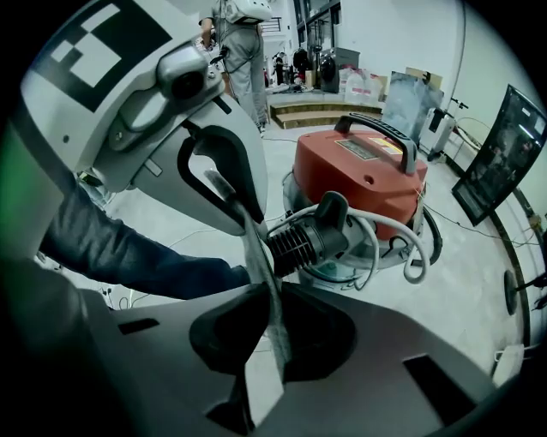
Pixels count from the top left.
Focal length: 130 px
range to the red vacuum cleaner at x=363, y=178 ... 4.6 in.
depth at the thin grey dust bag at x=260, y=255 ... 4.5 in.
spatial distance the red vacuum cleaner at x=363, y=178 to the thin grey dust bag at x=260, y=255 ... 5.2 in.
depth reading for the surface at x=177, y=194 ... 3.1 in.
the black ribbed hose cuff at x=307, y=239 camera depth ... 5.2 in.
depth reading for the surface at x=189, y=231 ... 27.4 in.
